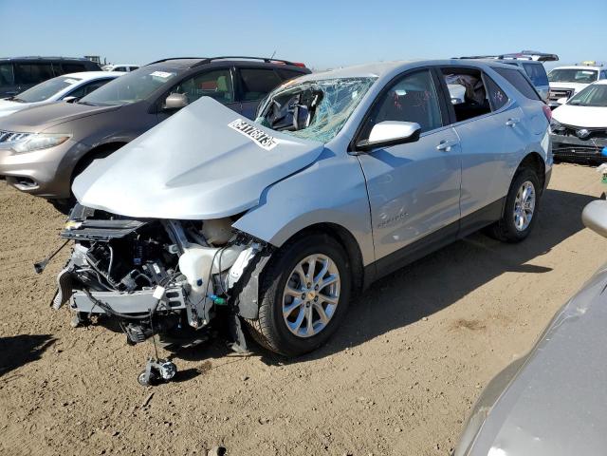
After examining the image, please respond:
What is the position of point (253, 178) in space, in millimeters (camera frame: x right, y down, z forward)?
(-290, -290, 2873)

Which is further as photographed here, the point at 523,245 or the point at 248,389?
the point at 523,245

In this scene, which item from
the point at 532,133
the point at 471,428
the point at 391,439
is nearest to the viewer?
the point at 471,428

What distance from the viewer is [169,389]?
2.89m

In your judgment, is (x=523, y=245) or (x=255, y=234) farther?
(x=523, y=245)

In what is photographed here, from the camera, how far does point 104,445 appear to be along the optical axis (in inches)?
97.9

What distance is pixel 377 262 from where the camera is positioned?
3486 millimetres

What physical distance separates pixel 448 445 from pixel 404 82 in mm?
2588

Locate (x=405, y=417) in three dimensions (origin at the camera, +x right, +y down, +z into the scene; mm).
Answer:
(546, 1014, 2645)

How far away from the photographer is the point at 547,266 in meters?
4.55

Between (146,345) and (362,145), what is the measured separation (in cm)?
199

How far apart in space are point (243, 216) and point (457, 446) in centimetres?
163

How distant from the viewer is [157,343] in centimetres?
335

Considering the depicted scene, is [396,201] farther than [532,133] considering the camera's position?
No

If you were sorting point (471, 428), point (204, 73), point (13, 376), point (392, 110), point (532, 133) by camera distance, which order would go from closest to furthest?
point (471, 428) → point (13, 376) → point (392, 110) → point (532, 133) → point (204, 73)

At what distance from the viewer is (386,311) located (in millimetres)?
3746

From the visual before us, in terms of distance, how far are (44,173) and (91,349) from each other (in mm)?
3037

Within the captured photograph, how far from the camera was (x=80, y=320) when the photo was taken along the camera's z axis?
351 centimetres

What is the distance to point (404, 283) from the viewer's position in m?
4.20

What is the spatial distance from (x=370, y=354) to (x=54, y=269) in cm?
301

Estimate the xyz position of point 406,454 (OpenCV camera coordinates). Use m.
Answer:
(0.50, 1.10, 2.40)

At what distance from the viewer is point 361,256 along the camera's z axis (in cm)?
337

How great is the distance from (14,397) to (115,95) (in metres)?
4.77
